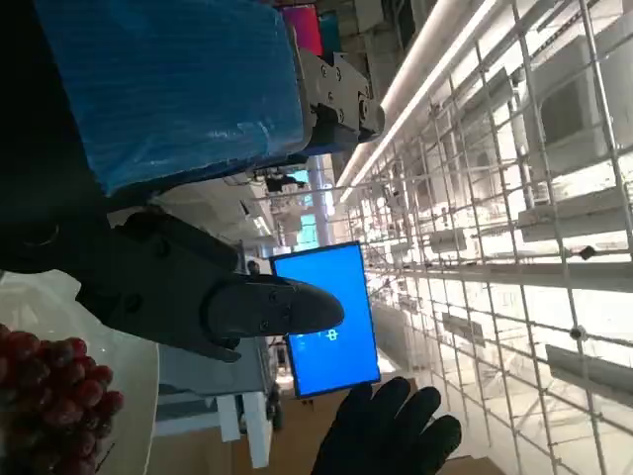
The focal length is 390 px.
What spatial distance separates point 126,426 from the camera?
0.370 meters

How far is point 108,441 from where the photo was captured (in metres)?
0.356

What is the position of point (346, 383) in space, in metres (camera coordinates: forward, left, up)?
(1.702, -0.138, -0.630)

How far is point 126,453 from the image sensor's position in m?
0.353

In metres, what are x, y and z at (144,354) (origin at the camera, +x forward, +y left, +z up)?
(0.414, 0.183, -0.123)

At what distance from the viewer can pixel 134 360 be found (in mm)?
408

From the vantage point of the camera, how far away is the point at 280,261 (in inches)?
62.34

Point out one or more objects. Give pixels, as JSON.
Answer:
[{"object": "grapes", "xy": [52, 382]}]

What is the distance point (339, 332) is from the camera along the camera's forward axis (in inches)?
65.62

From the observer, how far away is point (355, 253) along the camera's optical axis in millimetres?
1610

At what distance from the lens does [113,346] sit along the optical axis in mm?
407
